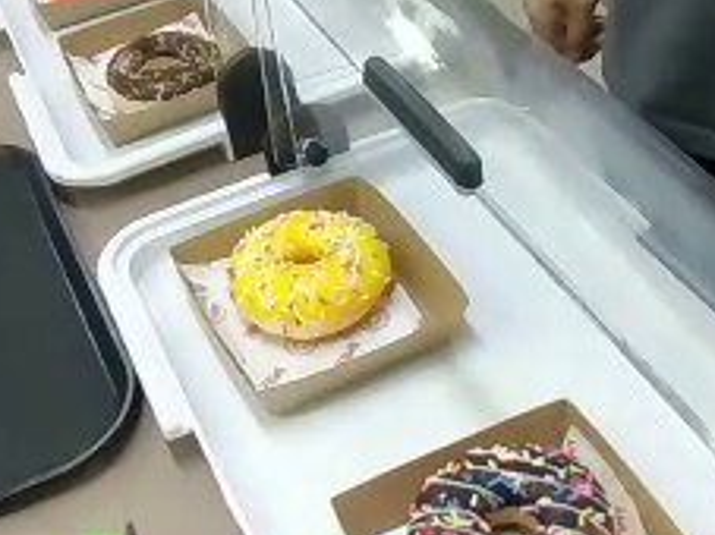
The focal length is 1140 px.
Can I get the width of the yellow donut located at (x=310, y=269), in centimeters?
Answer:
8.7
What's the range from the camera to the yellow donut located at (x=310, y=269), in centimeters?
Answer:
62.3
